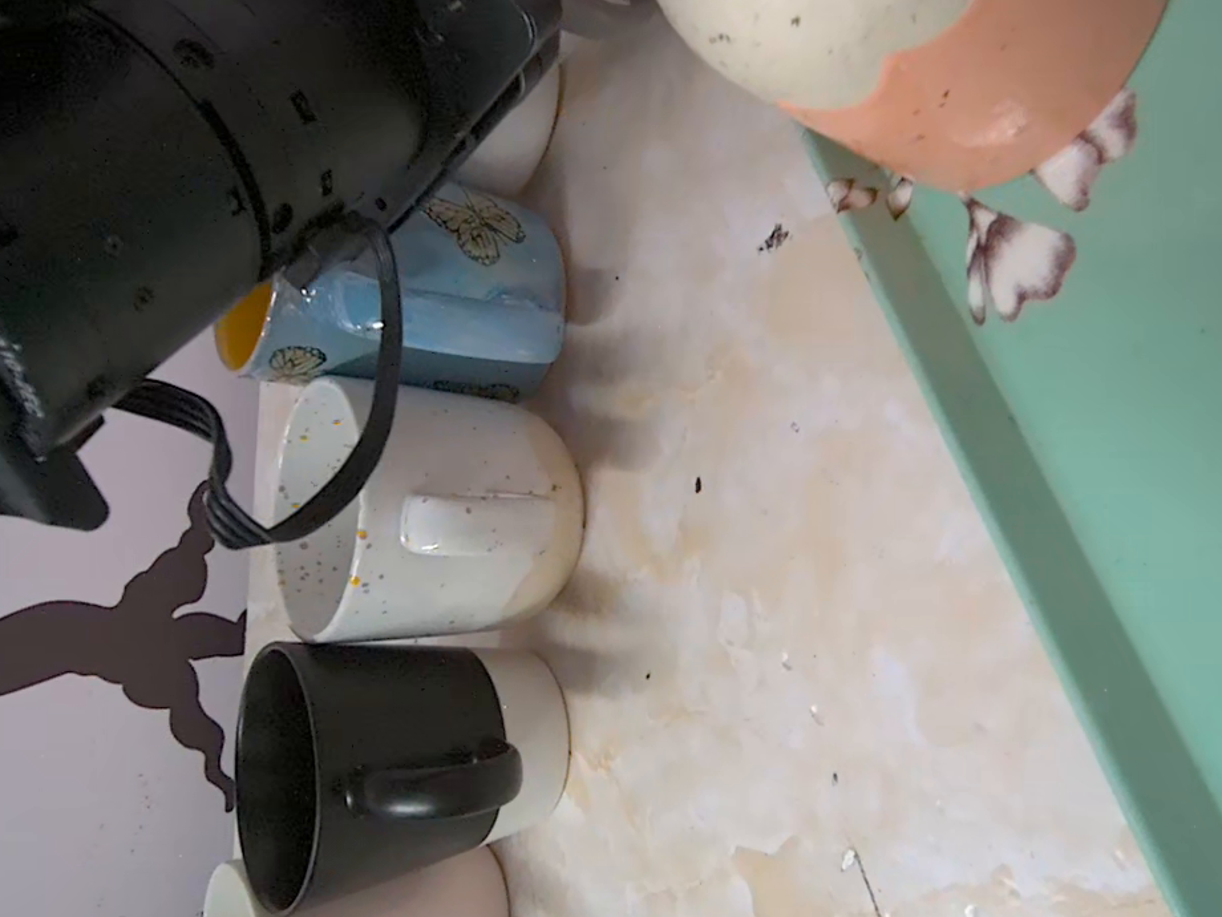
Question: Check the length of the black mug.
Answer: 0.125 m.

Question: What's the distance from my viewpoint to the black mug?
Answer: 0.304 m.

